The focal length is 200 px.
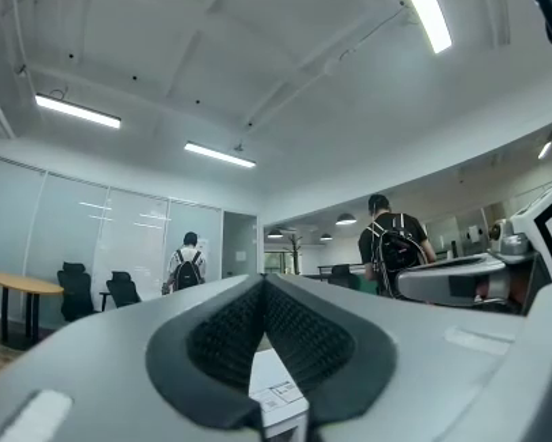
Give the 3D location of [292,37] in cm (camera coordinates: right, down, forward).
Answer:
(24.3, -235.3, 198.4)

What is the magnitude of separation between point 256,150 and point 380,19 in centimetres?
336.3

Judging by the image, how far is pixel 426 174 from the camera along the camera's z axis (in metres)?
2.994

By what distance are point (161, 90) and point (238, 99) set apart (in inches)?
52.76

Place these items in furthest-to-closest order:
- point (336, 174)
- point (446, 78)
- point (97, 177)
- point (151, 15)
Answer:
point (336, 174) → point (97, 177) → point (446, 78) → point (151, 15)

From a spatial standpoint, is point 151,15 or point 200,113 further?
point 200,113

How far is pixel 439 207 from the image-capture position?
3.987 metres

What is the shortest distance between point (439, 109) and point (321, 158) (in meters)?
2.589

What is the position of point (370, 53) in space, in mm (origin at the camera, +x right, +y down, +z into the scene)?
(1355, -2244, 2088)

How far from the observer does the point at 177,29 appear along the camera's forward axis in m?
1.716

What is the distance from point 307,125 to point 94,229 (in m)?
4.281

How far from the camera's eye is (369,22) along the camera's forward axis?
1679 millimetres

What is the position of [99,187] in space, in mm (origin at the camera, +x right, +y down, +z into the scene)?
(-3134, -467, 2933)

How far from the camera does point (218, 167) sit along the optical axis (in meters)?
4.742

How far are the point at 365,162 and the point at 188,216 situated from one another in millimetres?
3763

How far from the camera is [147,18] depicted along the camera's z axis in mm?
1482

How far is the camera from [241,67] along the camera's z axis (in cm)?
242.3

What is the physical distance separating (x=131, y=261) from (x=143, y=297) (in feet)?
2.115

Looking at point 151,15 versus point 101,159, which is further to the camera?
point 101,159

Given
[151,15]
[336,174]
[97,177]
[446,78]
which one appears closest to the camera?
[151,15]

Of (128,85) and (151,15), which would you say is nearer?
(151,15)

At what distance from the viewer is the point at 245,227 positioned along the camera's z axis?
16.994 ft

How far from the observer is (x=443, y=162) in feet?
9.229
